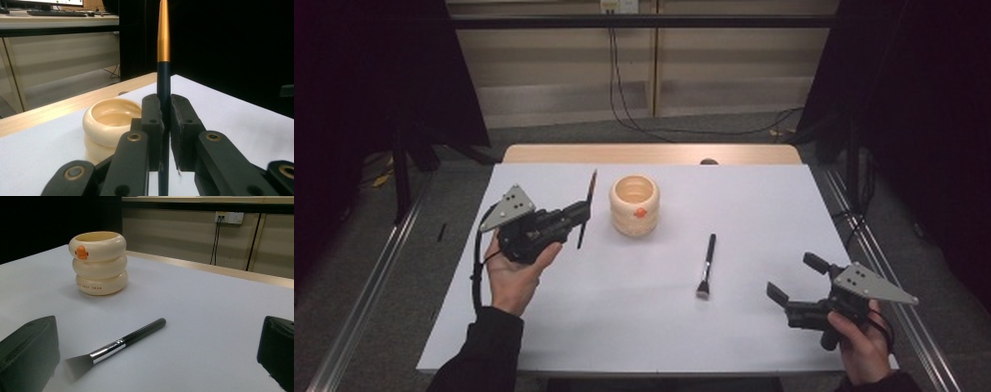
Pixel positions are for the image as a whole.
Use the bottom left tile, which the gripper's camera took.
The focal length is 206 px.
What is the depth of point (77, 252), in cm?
33.5
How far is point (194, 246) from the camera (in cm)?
153.8
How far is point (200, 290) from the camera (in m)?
0.385
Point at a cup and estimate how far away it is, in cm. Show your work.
Pixel: (99, 263)
Endpoints: (72, 265), (126, 261)
Size in pixels = √((126 − 72)² + (265 − 261)²) = 54 px
True size ≈ 9.6 cm
Distance from the camera = focal length × true size ÷ size in pixels = 206 × 9.6 ÷ 54 = 36.6 cm
